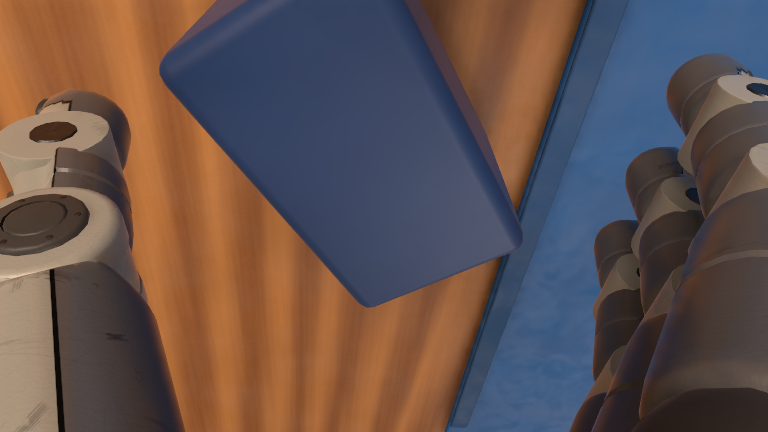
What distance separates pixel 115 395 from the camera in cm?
7.1

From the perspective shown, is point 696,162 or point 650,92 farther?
point 650,92

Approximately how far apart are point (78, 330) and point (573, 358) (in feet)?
1.44

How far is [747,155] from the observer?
86 millimetres

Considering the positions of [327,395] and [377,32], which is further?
[327,395]

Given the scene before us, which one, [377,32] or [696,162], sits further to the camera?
[377,32]

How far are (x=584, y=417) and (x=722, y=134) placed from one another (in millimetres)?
71

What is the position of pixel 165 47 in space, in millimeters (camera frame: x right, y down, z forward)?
(-122, -94, 274)

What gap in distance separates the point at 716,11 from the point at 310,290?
31.9 cm

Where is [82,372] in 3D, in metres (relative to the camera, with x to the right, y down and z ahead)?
(-0.044, 0.023, 0.071)

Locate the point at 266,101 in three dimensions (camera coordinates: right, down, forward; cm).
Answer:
(-4.3, -4.1, 17.7)

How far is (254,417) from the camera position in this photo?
0.51 m

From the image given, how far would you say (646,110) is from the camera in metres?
0.29

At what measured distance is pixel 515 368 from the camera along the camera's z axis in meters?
0.45

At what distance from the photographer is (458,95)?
209mm

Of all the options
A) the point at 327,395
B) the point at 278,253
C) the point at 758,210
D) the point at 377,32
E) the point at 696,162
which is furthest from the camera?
the point at 327,395

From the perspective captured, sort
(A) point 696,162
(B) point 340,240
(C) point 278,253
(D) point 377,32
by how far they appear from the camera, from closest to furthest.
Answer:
(A) point 696,162 → (D) point 377,32 → (B) point 340,240 → (C) point 278,253

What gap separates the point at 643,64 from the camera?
0.903 ft

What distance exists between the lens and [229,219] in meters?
0.35

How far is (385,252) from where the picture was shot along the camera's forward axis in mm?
223

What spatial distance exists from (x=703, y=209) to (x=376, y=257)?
14.4 centimetres

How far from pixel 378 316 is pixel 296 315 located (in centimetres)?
6.9

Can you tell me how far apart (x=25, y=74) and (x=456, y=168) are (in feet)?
0.85
